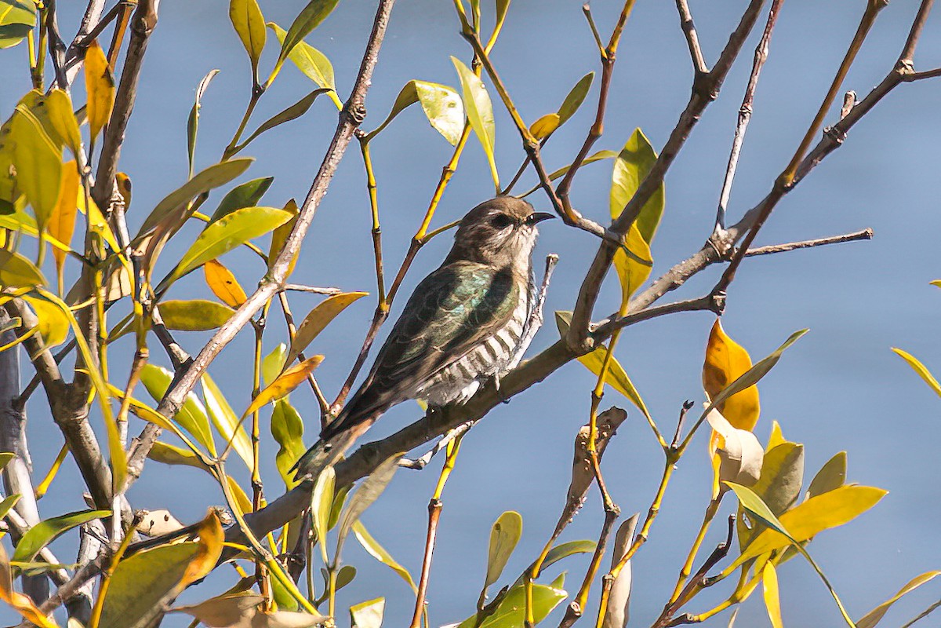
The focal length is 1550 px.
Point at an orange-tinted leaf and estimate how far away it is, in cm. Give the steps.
Position in the image: (65, 212)
Endpoints: (56, 272), (72, 161)
Size in the image = sqrt((72 - 56)^2 + (272 - 161)^2) = 112 px
Physical size ≈ 4.7 cm
Distance from the camera = focal length * physical size / size in the image = 1550 * 4.7 / 112 = 65.0 cm
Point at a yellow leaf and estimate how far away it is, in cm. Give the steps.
Position in the image: (815, 518)
Endpoints: (735, 561), (888, 491)
Size in the image = sqrt((888 - 735)^2 + (561 - 491)^2) = 168 px
Physical size ≈ 7.1 cm
Distance from the camera = focal length * physical size / size in the image = 1550 * 7.1 / 168 = 65.5 cm
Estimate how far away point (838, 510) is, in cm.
65.2
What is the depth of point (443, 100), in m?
0.752
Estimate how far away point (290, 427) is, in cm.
78.2
